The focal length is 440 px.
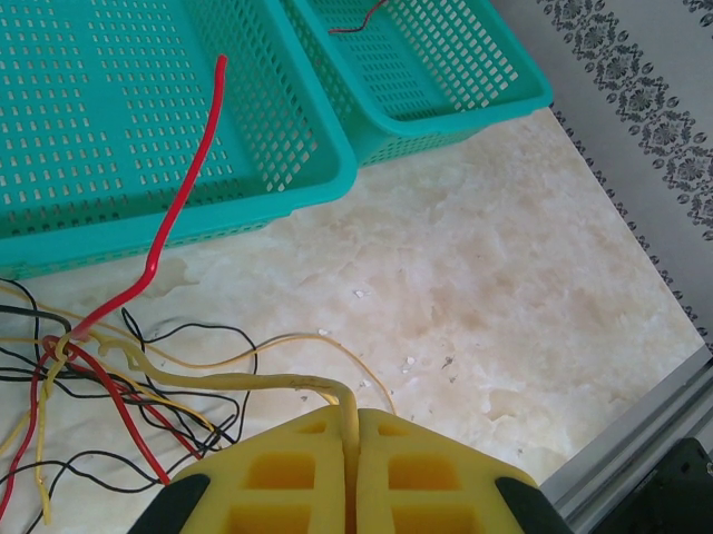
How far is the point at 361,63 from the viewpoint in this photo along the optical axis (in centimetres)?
51.0

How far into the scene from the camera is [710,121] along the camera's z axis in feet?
1.83

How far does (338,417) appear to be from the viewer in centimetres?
8.4

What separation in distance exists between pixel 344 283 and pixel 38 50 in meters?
0.32

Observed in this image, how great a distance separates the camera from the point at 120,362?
0.960 ft

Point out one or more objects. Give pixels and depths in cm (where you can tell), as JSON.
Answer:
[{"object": "table", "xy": [479, 300], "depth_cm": 43.8}, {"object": "yellow cable", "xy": [228, 384]}]

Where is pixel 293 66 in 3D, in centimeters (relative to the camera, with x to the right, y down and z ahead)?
(-4.1, -15.2, 32.4)

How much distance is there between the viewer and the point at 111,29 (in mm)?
394

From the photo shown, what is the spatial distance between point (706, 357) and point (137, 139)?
0.70 m

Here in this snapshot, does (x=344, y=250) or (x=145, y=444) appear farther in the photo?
(x=344, y=250)

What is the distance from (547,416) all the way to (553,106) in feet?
1.76

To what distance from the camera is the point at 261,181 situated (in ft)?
1.24

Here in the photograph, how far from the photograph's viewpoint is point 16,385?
0.27 metres

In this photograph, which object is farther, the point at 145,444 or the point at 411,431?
the point at 145,444

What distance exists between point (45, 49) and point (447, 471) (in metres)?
0.45

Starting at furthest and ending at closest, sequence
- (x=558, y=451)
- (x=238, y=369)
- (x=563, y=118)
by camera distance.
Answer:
(x=563, y=118), (x=558, y=451), (x=238, y=369)

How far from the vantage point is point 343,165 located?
30.0cm

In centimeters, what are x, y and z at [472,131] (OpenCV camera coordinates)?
(13.2, -14.8, 46.6)
